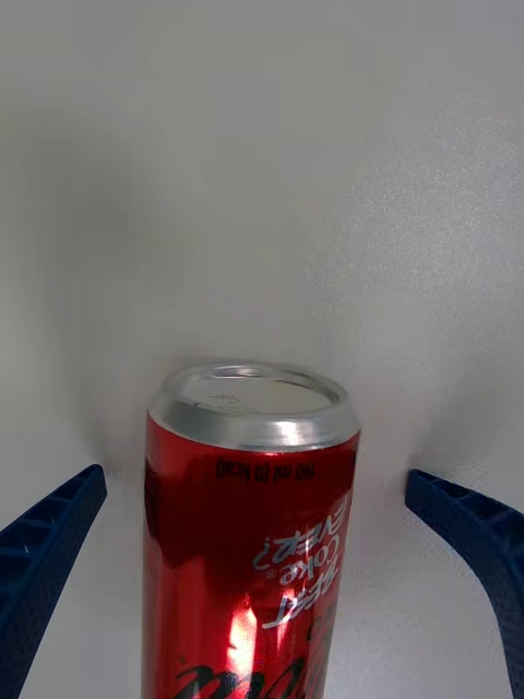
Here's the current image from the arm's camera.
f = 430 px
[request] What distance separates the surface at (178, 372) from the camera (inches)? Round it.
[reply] 5 inches
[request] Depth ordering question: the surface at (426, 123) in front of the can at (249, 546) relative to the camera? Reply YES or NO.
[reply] NO
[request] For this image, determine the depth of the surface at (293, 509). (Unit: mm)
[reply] 87 millimeters
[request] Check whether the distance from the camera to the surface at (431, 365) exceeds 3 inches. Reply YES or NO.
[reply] YES
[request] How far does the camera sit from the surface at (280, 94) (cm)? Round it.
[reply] 12 centimeters
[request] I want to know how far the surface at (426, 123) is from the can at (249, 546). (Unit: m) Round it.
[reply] 0.12 meters
